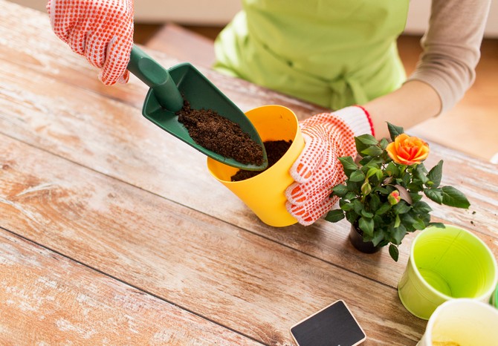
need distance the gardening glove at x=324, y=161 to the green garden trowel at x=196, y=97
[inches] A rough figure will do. Somewhere around 7in.
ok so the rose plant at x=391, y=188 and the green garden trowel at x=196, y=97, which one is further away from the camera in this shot The green garden trowel.
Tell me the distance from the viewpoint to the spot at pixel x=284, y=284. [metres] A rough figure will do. The depth is 0.77m.
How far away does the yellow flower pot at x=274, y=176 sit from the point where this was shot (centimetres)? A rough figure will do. Looks like 72cm.
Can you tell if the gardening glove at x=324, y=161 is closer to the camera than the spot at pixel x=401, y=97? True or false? true
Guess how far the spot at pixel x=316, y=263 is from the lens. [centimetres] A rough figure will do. Roughly 79cm from the viewpoint.
